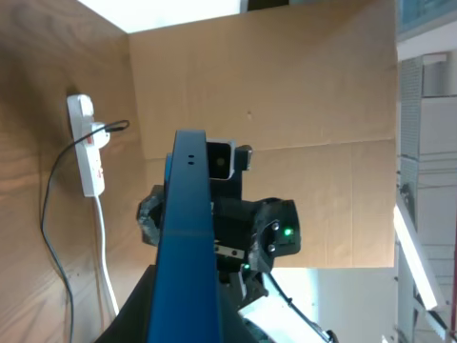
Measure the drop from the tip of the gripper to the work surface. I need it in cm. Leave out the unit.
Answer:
30.1
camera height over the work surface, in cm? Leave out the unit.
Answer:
32.2
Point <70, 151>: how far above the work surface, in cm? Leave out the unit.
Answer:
0.0
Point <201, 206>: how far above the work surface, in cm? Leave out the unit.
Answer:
30.9
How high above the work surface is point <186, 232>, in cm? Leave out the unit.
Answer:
30.6
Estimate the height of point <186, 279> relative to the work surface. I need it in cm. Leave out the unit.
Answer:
30.8
